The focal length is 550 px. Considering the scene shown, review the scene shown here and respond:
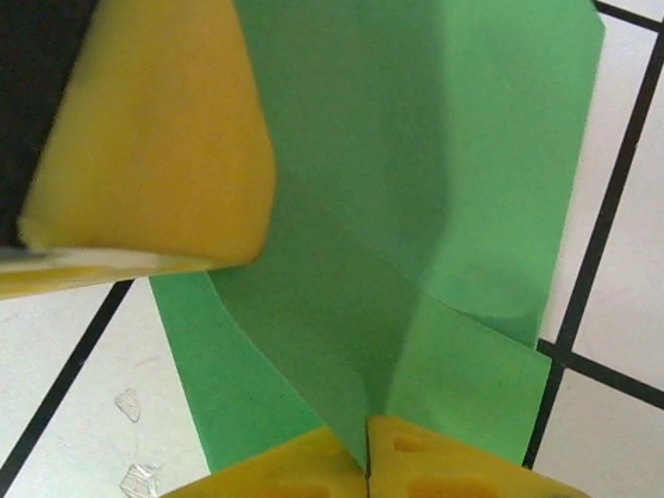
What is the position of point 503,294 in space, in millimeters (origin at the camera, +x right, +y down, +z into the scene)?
(40, 10, 126)

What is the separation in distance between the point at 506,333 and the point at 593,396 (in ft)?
0.077

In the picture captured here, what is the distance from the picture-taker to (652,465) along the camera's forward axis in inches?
4.56

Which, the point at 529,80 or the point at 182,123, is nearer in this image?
the point at 182,123

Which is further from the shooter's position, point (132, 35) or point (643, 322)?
point (643, 322)

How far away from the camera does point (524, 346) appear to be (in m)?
0.123

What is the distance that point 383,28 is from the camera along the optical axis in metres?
0.152

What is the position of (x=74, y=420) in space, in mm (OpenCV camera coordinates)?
(-57, 38, 124)

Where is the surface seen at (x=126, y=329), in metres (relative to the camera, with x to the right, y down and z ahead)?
(-0.048, 0.019, 0.130)

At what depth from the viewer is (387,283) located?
0.419 feet

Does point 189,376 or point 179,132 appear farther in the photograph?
point 189,376

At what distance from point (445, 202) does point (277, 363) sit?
55 millimetres

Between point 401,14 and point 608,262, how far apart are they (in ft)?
0.282

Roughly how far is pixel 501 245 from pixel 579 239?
0.021 m

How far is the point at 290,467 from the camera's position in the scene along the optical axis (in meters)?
0.073

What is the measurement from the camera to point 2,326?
131 mm

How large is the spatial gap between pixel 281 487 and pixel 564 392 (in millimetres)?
77

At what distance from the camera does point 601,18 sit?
153 mm

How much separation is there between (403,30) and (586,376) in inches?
4.00

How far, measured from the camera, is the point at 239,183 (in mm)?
64

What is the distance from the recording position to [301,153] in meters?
0.141
